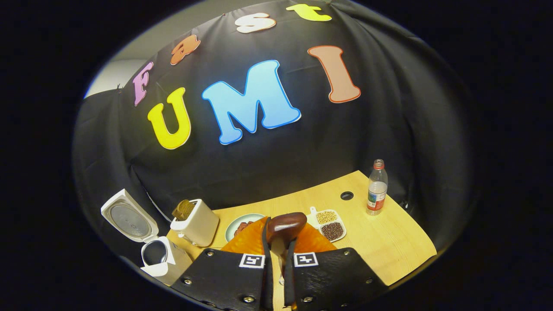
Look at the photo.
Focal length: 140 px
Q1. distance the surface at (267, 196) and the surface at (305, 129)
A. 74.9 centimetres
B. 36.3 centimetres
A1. B.

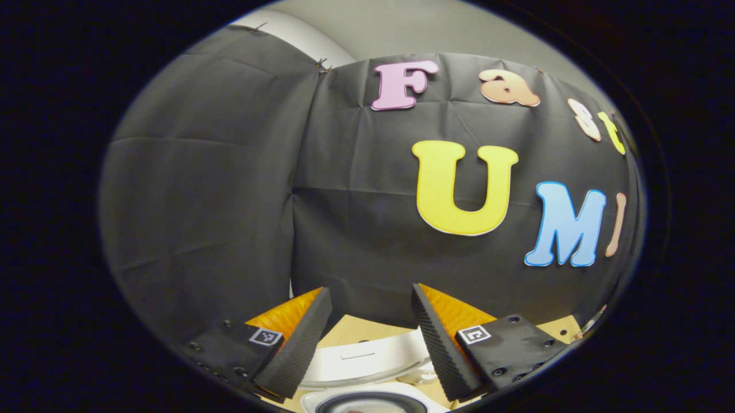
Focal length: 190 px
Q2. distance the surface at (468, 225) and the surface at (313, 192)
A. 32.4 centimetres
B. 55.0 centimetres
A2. B.

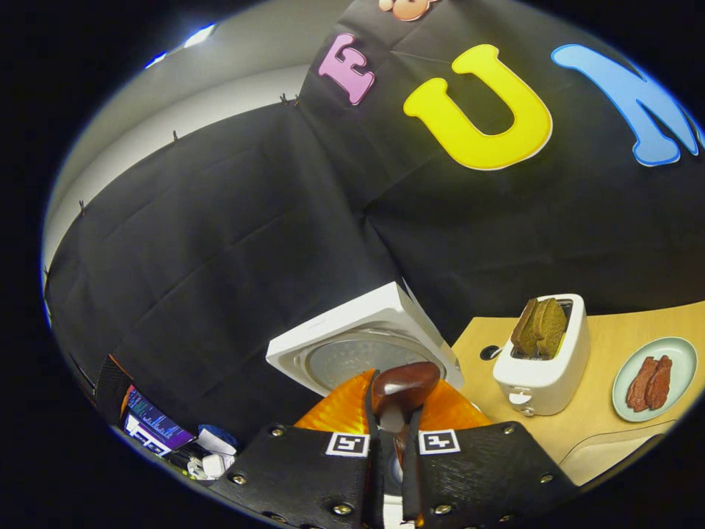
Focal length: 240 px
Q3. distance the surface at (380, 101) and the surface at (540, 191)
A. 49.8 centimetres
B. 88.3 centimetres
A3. A.

